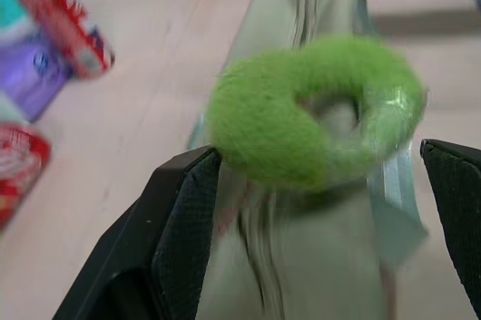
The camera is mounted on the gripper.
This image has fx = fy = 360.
Question: What's the grasp width for the fuzzy lime-green plush keychain @ (263, 132)? Tell me briefly.
Answer: The fuzzy lime-green plush keychain @ (263, 132) is approximately 4.3 cm in width.

Question: How long would the fuzzy lime-green plush keychain @ (263, 132) be if I held it up to a ruler? Tell me briefly.
Answer: Taking its longest dimension, the fuzzy lime-green plush keychain @ (263, 132) measures about 6.7 cm.

